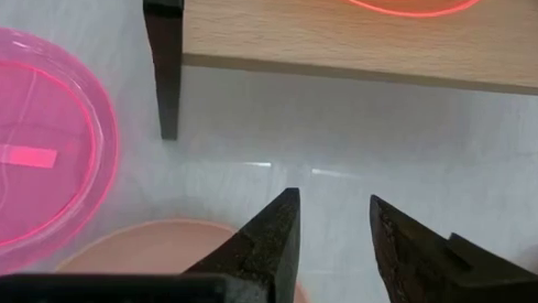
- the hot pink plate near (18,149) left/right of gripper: Left
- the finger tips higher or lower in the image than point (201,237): Higher
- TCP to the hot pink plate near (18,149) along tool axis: 122 mm
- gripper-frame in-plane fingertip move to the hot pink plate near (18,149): Left 197 mm; down 33 mm
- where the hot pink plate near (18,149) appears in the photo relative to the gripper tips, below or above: Above
